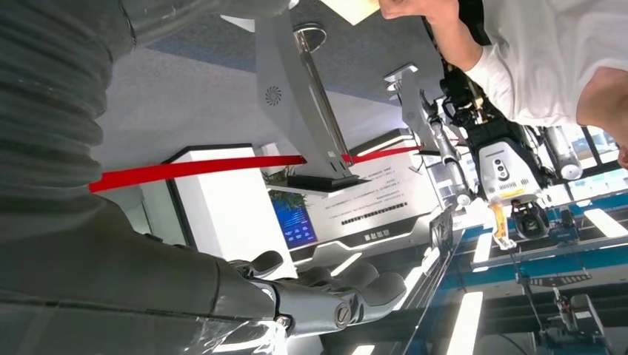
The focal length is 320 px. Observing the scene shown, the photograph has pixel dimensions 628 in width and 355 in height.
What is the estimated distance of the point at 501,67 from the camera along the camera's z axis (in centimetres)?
88.9

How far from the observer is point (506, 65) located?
898mm

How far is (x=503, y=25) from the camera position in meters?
0.91

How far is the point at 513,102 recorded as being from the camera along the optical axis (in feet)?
3.03

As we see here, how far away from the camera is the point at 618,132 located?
0.77 metres

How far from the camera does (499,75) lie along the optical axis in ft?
2.92

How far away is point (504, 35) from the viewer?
0.91m

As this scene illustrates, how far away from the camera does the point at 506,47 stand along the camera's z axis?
914 millimetres

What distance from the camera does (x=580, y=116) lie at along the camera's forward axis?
0.87m
